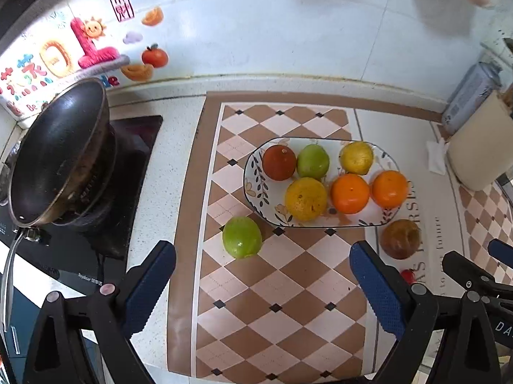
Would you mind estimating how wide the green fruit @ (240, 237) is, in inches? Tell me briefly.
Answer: The green fruit @ (240, 237) has a width of 2.1 in.
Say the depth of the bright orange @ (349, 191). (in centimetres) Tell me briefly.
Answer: The bright orange @ (349, 191) sits 30.8 cm from the camera.
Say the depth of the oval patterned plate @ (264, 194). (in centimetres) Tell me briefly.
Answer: The distance between the lens and the oval patterned plate @ (264, 194) is 35.7 cm.
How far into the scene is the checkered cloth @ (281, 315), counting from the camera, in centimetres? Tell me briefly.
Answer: The distance from the camera to the checkered cloth @ (281, 315) is 28.3 cm.
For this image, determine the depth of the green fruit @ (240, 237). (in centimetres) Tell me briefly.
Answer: The estimated depth of the green fruit @ (240, 237) from the camera is 29.0 cm.
